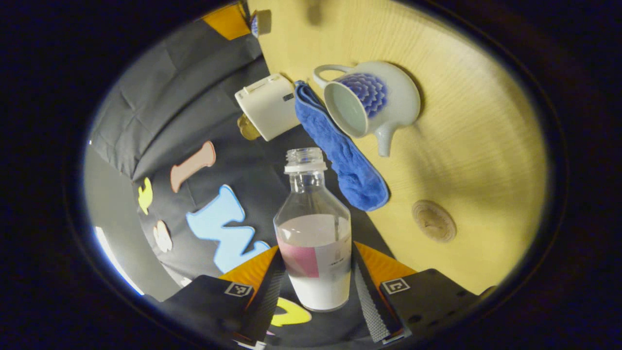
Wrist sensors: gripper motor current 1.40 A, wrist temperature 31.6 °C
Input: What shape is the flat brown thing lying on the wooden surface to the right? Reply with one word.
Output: Round
Input: What's the depth of the blue towel at (340, 146) in this frame?
Output: 31.2 cm
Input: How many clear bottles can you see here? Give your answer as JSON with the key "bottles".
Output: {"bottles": 1}
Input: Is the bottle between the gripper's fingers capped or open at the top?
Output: The bottle is open at the top, with no cap on it.
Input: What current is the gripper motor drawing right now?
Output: The gripper motor is drawing 1.40 A.
